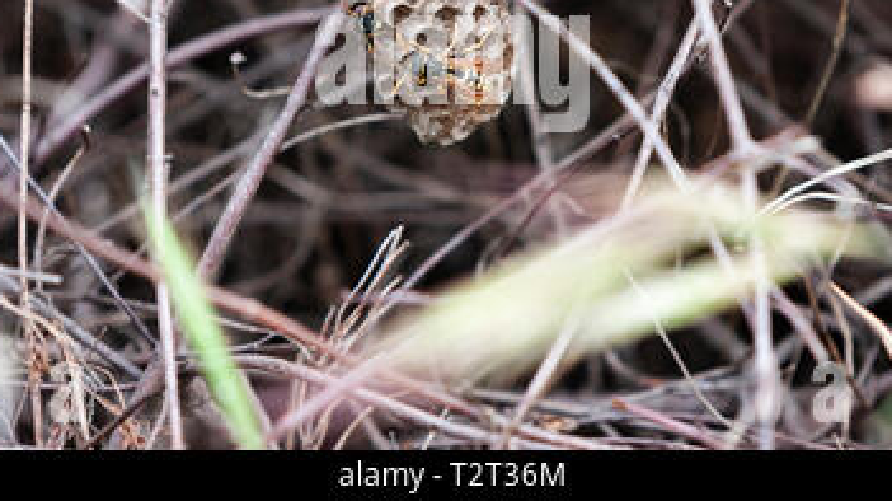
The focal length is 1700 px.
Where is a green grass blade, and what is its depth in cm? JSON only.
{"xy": [204, 334], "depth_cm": 32.3}
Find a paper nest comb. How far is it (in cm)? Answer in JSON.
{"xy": [440, 47], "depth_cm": 33.3}
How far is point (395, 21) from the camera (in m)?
0.336
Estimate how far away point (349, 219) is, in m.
0.477
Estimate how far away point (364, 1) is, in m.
0.335
